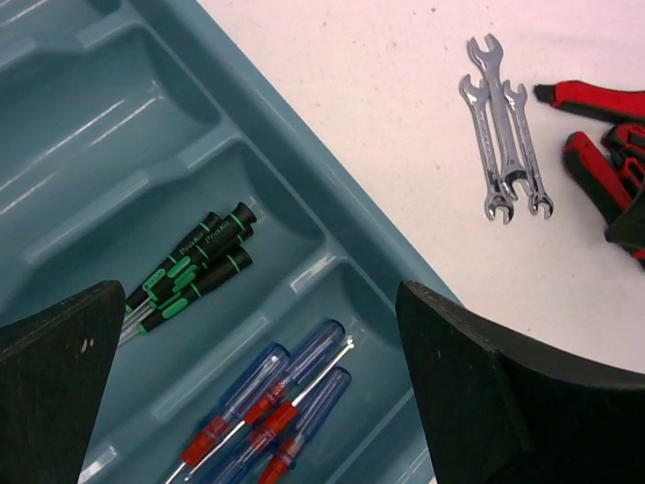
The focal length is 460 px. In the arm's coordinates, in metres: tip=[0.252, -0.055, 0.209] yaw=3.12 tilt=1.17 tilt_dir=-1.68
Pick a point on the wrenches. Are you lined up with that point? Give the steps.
Wrenches: pixel (506, 148)
Where the gripper would land if lowered vertically: (211, 335)
Offset right in the picture ≈ 0.286 m
Offset up in the picture ≈ 0.188 m
Picture right, in the arm's axes = (cos(yaw), sin(yaw)) = (cos(3.12), sin(3.12)) = (-1.000, 0.022)
Picture up, in the arm's axes = (-sin(yaw), cos(yaw)) = (-0.022, -1.000)
Move = offset right × picture right + offset up × picture up = 0.286 × (-1.000, 0.022) + 0.188 × (-0.022, -1.000) = (-0.290, -0.182) m
Goal = tip + move = (0.252, -0.055) + (-0.290, -0.182) = (-0.038, -0.237) m
Distance to move = √((-0.290)² + (-0.182)²) = 0.342 m
Lined up (within 0.02 m)? 0.342 ≥ 0.02, so no
